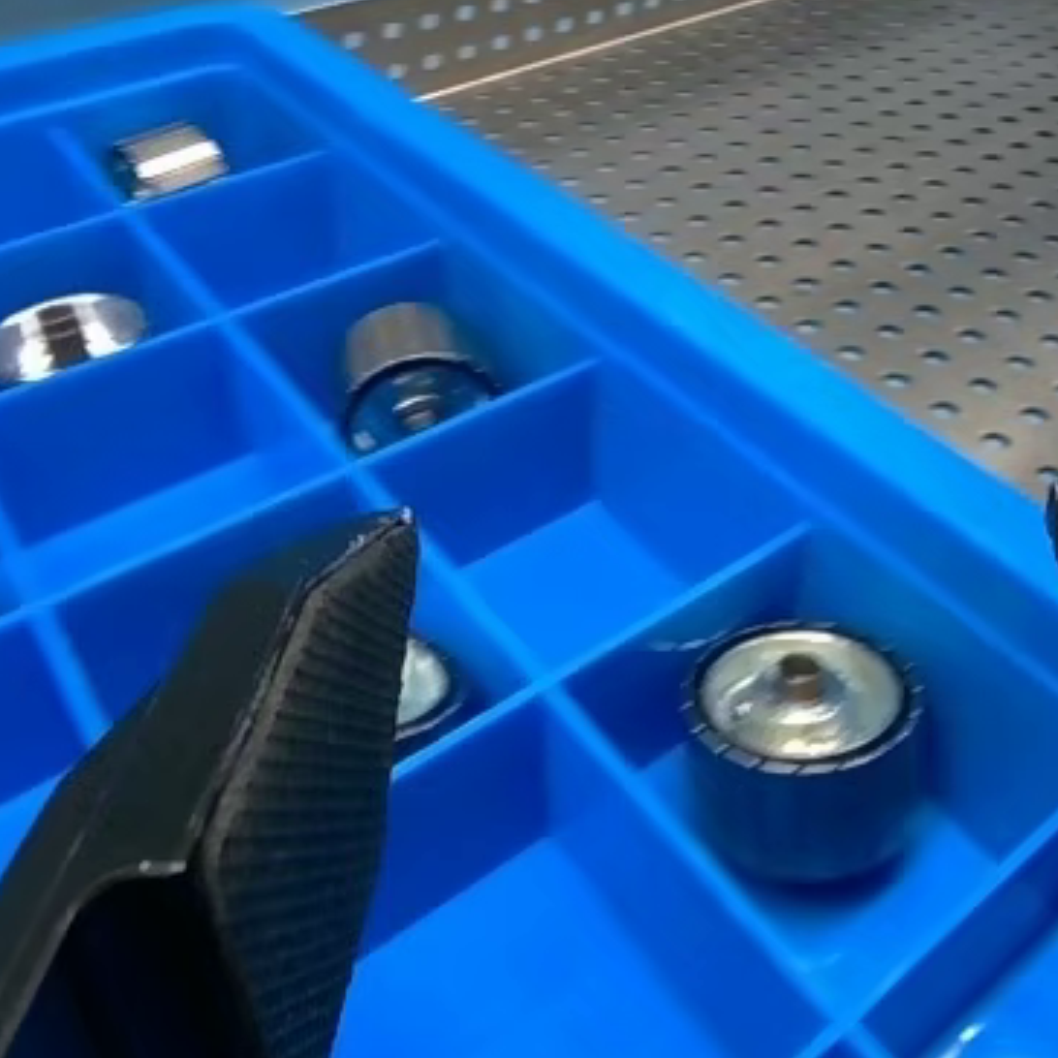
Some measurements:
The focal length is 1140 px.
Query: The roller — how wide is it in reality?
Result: Just about 1.2 inches.
